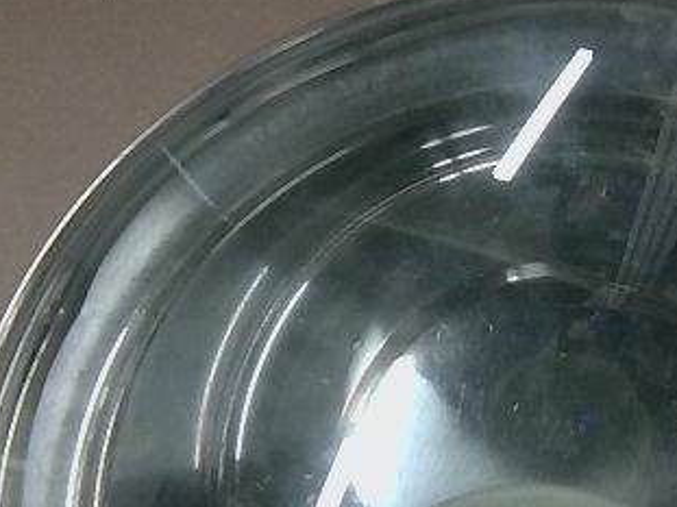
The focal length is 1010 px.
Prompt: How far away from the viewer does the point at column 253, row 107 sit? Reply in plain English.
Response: That's 195 millimetres.

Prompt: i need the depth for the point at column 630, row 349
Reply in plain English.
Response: 212 millimetres.

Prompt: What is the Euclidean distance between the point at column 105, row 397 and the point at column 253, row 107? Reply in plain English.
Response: Just about 65 millimetres.

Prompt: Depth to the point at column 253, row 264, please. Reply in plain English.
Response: Approximately 209 millimetres.

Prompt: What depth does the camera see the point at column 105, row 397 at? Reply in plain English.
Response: 207 millimetres from the camera.

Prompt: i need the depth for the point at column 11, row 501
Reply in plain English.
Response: Roughly 206 millimetres from the viewpoint.

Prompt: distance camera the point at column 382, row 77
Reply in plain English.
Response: That's 195 millimetres.

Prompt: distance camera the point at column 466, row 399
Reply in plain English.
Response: 217 millimetres.

